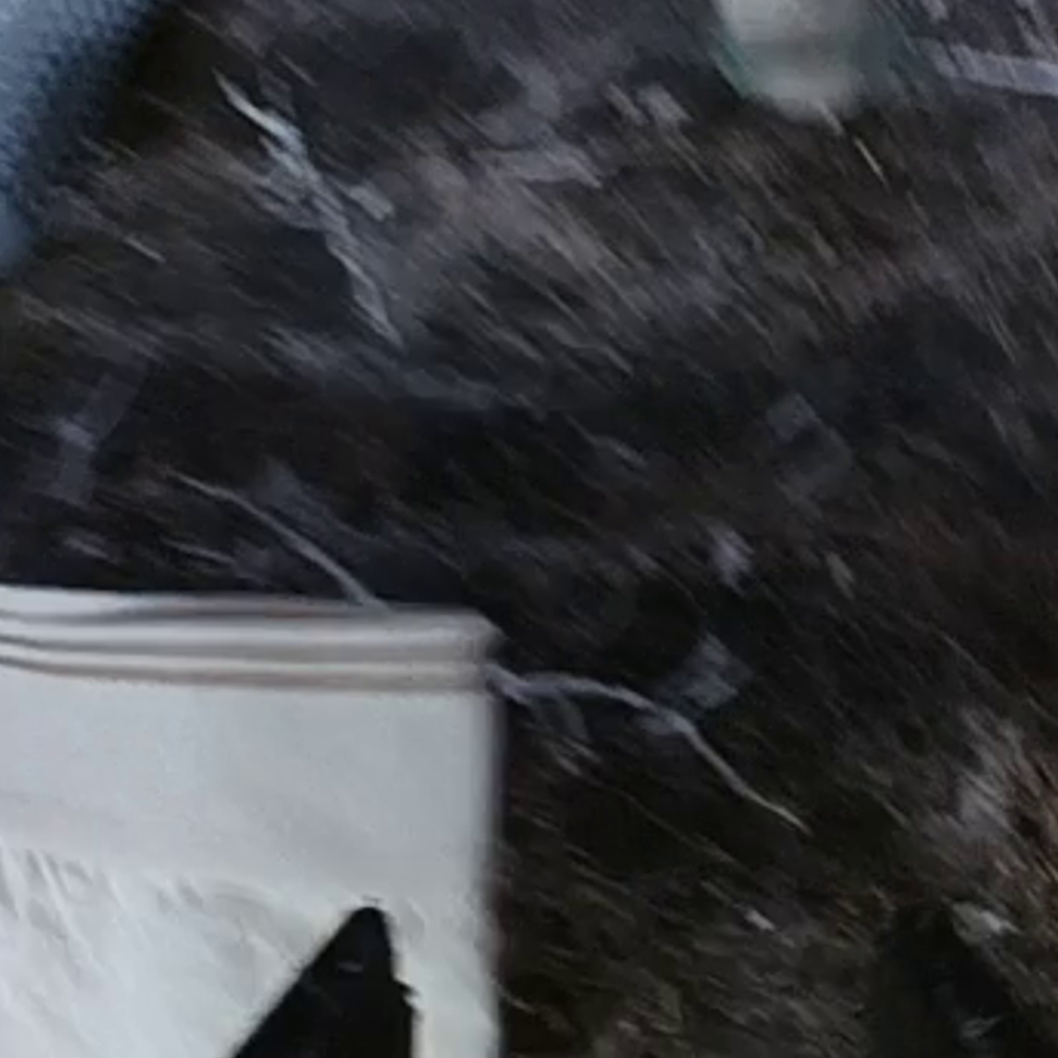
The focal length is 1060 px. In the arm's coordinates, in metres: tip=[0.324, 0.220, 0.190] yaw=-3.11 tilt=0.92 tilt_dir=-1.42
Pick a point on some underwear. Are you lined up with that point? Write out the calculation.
Underwear: at (26, 850)
Going straight down, the gripper lands at: (743, 971)
Gap right in the image ~ -0.231 m
Gap up in the image ~ 0.024 m
Image right, in the arm's axes = (cos(yaw), sin(yaw)) = (cos(-3.11), sin(-3.11)) = (-1.000, -0.032)
Image up, in the arm's axes = (-sin(yaw), cos(yaw)) = (0.032, -1.000)
Move = gap right * image right + gap up * image up = -0.231 * (-1.000, -0.032) + 0.024 * (0.032, -1.000) = (0.232, -0.017) m
Target = tip + move = (0.324, 0.220) + (0.232, -0.017) = (0.556, 0.203) m
Length of the move = sqrt(0.232**2 + (-0.017)**2) = 0.233 m
Lined up (within 0.02 m)? 0.233 >= 0.02, so no
